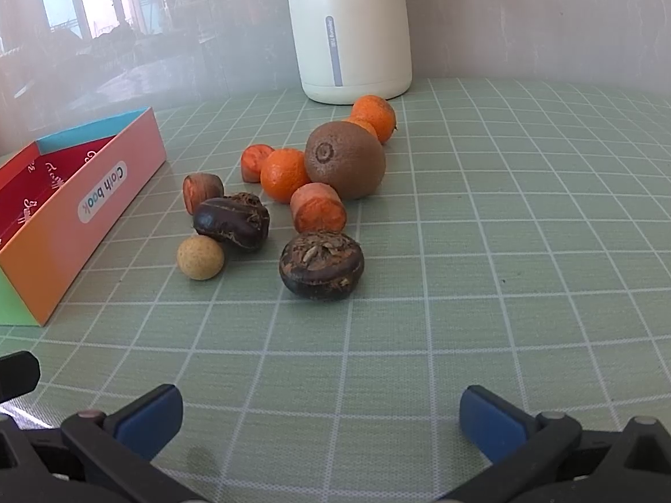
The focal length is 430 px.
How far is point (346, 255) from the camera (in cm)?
20.3
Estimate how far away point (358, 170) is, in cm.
24.3
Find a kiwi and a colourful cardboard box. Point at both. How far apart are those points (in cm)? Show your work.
Kiwi: pixel (343, 156), depth ≈ 23.9 cm
Colourful cardboard box: pixel (2, 259), depth ≈ 19.3 cm
Difference in the image plane ≈ 20.4 cm
Depth difference = 23.9 − 19.3 = 4.6 cm
Distance = √(difference in the image plane² + depth difference²) = √(20.4² + 4.6²) = 20.9 cm
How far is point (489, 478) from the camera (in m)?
0.06
